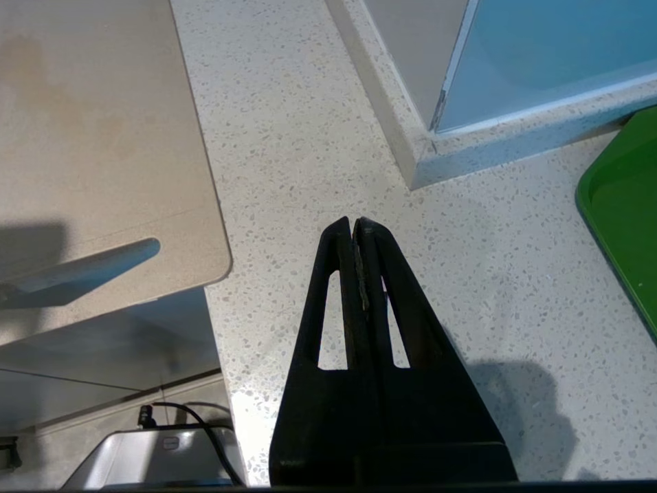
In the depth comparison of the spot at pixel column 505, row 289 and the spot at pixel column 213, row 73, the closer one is the spot at pixel column 505, row 289.
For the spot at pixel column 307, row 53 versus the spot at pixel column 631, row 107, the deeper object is the spot at pixel column 307, row 53.
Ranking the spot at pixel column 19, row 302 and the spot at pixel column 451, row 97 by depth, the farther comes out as the spot at pixel column 19, row 302.
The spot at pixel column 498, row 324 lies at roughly 11.7 inches from the camera.
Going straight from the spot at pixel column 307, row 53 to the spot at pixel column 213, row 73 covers 3.2 inches.
